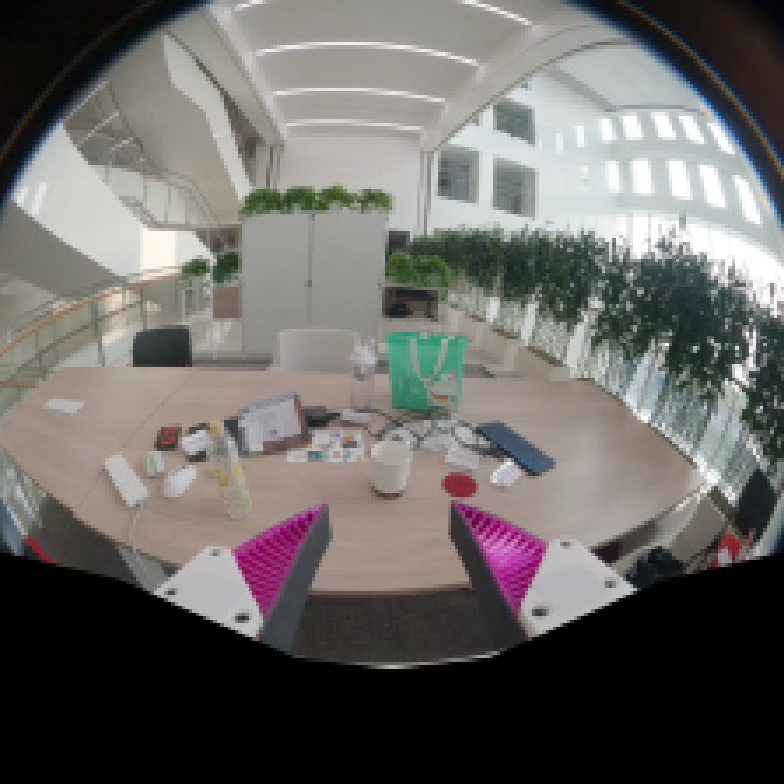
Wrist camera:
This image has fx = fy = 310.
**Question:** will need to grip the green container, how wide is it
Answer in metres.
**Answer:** around 0.232 m

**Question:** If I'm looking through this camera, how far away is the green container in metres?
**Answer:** around 0.999 m

